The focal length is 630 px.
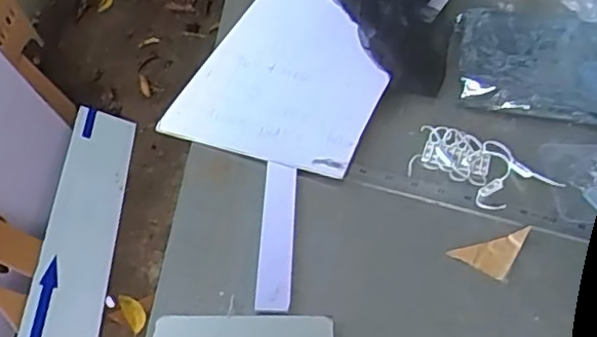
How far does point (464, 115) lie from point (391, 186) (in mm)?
134

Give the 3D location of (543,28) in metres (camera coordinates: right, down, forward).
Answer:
(0.293, -0.168, 0.757)

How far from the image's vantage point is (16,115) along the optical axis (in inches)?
62.31

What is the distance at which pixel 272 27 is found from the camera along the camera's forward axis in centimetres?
75.7

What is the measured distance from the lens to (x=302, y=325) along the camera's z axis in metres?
0.497

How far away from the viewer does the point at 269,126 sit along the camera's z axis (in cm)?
63.6

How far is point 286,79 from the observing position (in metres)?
0.693

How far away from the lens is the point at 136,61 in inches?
74.23

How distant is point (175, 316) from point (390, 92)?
1.064 ft

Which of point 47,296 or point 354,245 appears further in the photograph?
point 47,296

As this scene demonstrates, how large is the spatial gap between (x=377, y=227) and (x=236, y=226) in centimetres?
12.6

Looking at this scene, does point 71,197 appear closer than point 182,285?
No

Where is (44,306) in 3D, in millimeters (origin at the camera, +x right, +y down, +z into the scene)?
(-540, 293, 1343)

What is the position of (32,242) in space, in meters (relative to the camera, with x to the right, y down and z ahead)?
(-0.563, 0.157, 1.335)

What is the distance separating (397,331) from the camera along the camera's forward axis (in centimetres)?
50.5

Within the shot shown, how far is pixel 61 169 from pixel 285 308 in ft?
4.256

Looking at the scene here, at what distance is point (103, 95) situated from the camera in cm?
179.9

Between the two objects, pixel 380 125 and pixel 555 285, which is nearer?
pixel 555 285

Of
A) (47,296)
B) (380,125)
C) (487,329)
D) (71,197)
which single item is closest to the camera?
(487,329)

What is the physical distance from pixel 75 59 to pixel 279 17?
1327 mm

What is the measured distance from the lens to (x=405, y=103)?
0.669 m

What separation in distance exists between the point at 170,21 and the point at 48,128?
1.921 feet

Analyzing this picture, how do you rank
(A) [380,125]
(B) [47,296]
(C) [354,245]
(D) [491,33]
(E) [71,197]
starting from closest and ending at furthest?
(C) [354,245]
(A) [380,125]
(D) [491,33]
(B) [47,296]
(E) [71,197]
